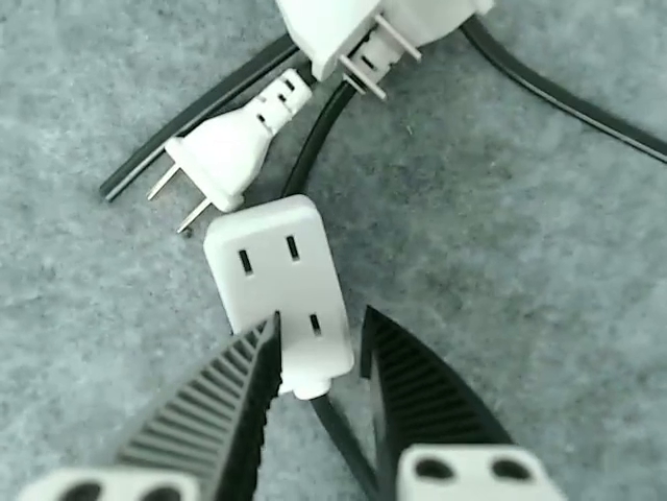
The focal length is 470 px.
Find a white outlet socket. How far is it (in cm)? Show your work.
Location: (274, 273)
Endpoints: (254, 207), (313, 397)
Size in the image = sqrt((313 - 254)^2 + (397 - 207)^2) = 199 px
Physical size: about 5.2 cm
Distance = focal length * physical size / size in the image = 470 * 5.2 / 199 = 12.3 cm
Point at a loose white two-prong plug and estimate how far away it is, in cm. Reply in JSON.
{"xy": [222, 166], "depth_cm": 11.9}
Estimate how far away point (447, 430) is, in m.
0.084
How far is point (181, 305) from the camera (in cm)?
13.8
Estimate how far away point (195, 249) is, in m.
0.135
